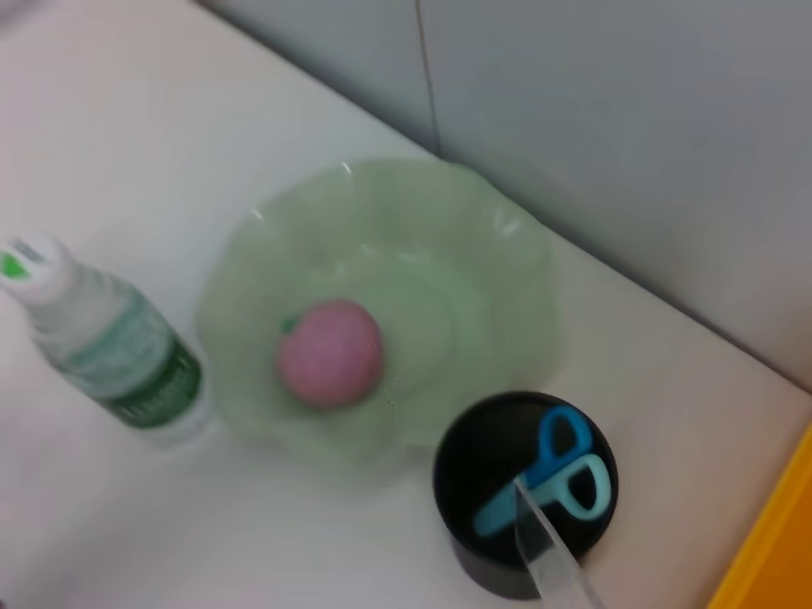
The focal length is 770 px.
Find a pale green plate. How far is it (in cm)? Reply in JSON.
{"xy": [415, 240], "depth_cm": 52.3}
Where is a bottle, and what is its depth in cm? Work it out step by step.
Pixel: (97, 330)
Endpoints: (59, 371), (132, 287)
Apparent span = sqrt((132 - 59)^2 + (371 - 287)^2) = 111 px
Real span ≈ 5.7 cm
Depth = focal length * real span / apparent span = 770 * 5.7 / 111 = 39.5 cm
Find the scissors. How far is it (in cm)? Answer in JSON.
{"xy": [548, 476], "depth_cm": 36.4}
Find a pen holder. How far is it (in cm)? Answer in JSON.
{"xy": [489, 444], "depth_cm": 38.6}
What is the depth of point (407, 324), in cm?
50.6
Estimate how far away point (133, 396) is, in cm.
42.2
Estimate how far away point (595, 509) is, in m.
0.338
